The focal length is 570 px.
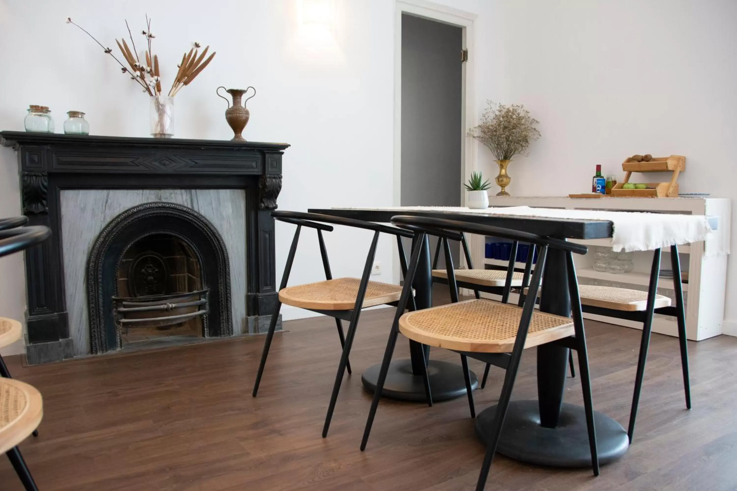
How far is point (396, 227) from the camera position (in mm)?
2117

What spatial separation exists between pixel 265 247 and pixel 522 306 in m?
1.79

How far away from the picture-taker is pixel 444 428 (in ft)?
6.63

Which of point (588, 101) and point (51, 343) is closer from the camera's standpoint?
point (51, 343)

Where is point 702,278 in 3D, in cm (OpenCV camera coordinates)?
(186, 18, 318)

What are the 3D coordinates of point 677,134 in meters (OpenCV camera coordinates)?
(1.92, -0.69, 3.57)

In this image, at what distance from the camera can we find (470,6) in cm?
459

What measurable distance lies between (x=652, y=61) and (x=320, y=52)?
7.06 ft

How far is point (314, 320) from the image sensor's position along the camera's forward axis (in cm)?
373

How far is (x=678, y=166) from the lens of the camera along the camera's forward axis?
11.3ft

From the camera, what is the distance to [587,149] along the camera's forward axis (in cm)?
414

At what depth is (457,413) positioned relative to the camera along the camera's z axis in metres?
2.15

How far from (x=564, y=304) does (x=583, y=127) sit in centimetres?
276

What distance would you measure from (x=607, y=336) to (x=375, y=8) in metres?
2.65

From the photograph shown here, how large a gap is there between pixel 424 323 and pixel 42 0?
2634mm

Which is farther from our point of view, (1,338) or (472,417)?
(472,417)

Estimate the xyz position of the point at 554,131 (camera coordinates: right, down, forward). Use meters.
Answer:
(1.42, -0.87, 4.38)

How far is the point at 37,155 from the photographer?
8.76ft

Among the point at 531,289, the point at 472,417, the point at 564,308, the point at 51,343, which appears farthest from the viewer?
the point at 51,343

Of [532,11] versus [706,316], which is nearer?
[706,316]

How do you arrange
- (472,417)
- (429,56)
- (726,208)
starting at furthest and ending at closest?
(429,56)
(726,208)
(472,417)

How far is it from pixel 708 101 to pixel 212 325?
10.5 feet

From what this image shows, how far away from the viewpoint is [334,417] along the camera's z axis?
2111 millimetres
